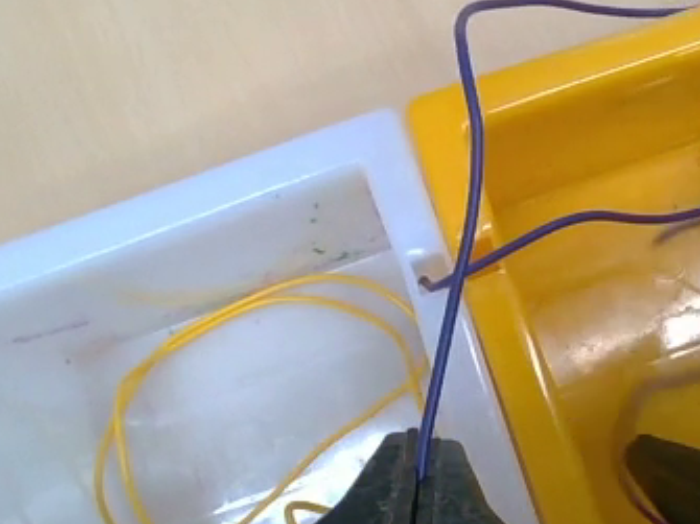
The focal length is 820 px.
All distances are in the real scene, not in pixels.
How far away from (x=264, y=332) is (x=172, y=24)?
97 millimetres

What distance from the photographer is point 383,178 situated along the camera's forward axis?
0.537 ft

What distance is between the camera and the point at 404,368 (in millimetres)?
230

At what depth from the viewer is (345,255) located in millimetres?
228

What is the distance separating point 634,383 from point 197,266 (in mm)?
121

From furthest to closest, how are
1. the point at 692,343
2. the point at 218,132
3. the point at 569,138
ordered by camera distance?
the point at 218,132 → the point at 692,343 → the point at 569,138

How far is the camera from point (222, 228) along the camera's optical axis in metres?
0.174

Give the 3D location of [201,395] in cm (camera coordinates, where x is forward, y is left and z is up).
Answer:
(23.6, 4.2, -3.8)

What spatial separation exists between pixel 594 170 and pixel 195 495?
0.143m

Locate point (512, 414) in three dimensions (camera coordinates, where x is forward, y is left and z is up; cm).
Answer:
(15.2, -3.1, -2.9)

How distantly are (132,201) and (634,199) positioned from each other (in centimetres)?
13.6

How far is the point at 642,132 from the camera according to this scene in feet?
0.660

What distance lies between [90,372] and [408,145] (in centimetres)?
12.7

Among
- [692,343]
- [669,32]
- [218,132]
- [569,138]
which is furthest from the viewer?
[218,132]

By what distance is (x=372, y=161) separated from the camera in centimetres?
16.5

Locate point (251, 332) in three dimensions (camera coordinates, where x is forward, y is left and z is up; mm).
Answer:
(237, 27, -21)

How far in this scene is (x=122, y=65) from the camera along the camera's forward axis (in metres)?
0.261

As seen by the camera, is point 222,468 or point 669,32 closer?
point 669,32

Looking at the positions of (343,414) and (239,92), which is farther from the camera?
(239,92)

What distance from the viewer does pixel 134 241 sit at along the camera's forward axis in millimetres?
170

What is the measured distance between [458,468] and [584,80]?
0.277ft

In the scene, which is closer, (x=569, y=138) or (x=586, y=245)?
(x=569, y=138)

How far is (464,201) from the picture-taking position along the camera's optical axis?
0.161 m
